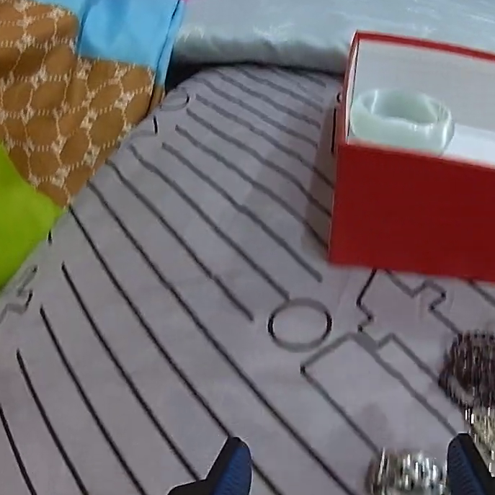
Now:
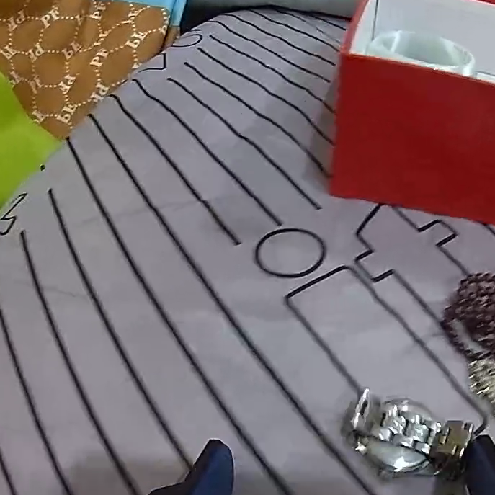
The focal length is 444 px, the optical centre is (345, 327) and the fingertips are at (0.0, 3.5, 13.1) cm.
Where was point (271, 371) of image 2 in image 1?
[297, 436]
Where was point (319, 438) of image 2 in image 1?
[345, 492]
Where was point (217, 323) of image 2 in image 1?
[243, 396]
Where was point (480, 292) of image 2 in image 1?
[471, 349]
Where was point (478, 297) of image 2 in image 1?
[469, 354]
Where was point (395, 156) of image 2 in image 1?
[388, 230]
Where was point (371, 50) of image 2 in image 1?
[355, 116]
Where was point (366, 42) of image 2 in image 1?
[349, 108]
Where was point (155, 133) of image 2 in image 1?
[157, 205]
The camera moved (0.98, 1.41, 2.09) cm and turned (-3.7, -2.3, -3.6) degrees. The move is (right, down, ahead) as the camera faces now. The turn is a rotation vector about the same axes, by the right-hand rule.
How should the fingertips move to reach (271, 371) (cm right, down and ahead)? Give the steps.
Same point in image 1: (297, 436)
Lens distortion: small
Corrected for the turn = (297, 436) rotated by (3.7, 2.3, 3.6) degrees = (310, 403)
Shift in x = 310 - 271 = 39 px
Pixels from centre = 310 - 345 = -35 px
Depth = (focal length · move right - pixels from centre · move ahead) / shift = (444 · 0.98 - (-35) · 2.09) / 39 = (435.12 - (-73.15)) / 39 = 508.27 / 39 = 13.0 cm
Right of the camera = (x - centre x) · depth / focal length = (271 - 345) · 13.0 / 444 = -2.2 cm
Down from the camera = (y - centre y) · depth / focal length = (371 - 327) · 13.0 / 444 = 1.3 cm
From the fingertips = (right, down, depth) - fingertips = (-2.2, 1.3, 13.0) - (0.0, 3.5, 13.1) = (-2.2, -2.2, -0.1) cm
Between the fingers? no
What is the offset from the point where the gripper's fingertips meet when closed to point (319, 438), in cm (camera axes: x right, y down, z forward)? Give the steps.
Same point in image 1: (345, 492)
Lens distortion: small
Corrected for the turn = (345, 492) rotated by (3.7, 2.3, 3.6) degrees = (353, 460)
Shift in x = 353 - 319 = 34 px
Pixels from centre = 353 - 345 = 8 px
Depth = (focal length · move right - pixels from centre · move ahead) / shift = (444 · 0.98 - 8 · 2.09) / 34 = (435.12 - 16.72) / 34 = 418.4 / 34 = 12.3 cm
Right of the camera = (x - centre x) · depth / focal length = (319 - 345) · 12.3 / 444 = -0.7 cm
Down from the camera = (y - centre y) · depth / focal length = (438 - 327) · 12.3 / 444 = 3.1 cm
From the fingertips = (right, down, depth) - fingertips = (-0.7, 3.1, 12.3) - (0.0, 3.5, 13.1) = (-0.7, -0.4, -0.8) cm
Between the fingers? yes
